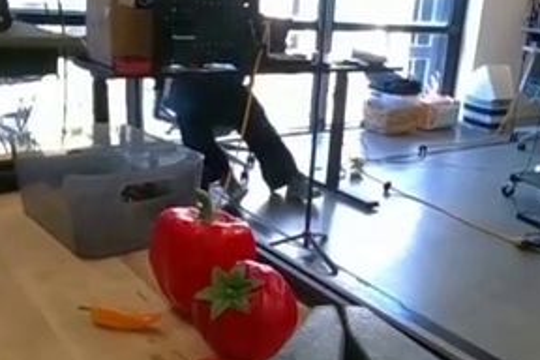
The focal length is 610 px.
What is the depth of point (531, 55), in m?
4.961
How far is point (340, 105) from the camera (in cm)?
344.2
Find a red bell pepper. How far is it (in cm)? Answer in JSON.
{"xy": [203, 239], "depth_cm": 45.1}
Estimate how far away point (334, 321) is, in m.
0.096
